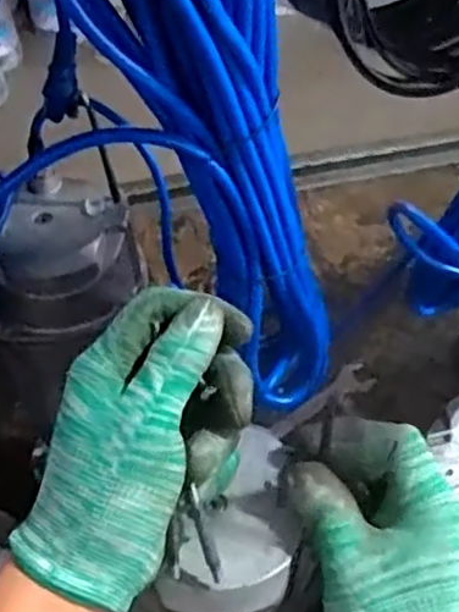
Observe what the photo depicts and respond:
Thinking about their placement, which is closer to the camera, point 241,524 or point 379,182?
point 241,524

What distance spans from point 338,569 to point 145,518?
0.307 feet

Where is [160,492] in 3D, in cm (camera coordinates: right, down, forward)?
(-2.9, 7.8, 30.9)

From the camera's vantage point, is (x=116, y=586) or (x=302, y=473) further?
(x=302, y=473)

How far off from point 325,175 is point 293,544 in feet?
3.262

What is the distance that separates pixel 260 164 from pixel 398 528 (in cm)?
19.7

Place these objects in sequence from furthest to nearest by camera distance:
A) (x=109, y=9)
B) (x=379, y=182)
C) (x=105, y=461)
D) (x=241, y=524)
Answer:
(x=379, y=182), (x=241, y=524), (x=109, y=9), (x=105, y=461)

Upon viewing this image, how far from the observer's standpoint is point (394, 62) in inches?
15.38

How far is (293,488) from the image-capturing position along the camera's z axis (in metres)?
0.364

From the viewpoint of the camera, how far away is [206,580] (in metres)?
0.353

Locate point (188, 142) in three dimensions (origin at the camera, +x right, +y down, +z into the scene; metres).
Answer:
(-0.021, -0.083, 0.388)

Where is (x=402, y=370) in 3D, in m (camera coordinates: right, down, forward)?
(0.224, 0.084, 0.954)

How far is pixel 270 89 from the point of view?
37.9 centimetres

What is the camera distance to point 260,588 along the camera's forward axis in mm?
356

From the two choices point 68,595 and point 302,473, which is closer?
point 68,595

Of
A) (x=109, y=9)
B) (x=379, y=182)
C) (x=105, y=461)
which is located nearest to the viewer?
(x=105, y=461)

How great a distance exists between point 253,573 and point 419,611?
0.081 meters

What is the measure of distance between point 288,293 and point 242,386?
13.6cm

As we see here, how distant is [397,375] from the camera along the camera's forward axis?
37.49 inches

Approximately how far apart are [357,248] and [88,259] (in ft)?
2.187

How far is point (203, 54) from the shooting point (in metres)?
0.345

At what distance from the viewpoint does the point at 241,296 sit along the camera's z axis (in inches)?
17.96

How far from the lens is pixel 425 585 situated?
32.5cm
